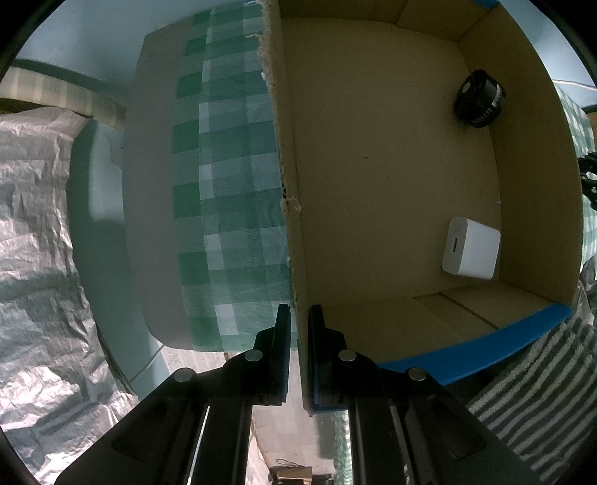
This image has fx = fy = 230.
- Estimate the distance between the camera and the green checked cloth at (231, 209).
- 0.174m.
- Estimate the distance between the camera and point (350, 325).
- 0.150m.
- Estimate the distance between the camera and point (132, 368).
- 0.282m.
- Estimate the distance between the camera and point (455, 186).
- 0.167m.
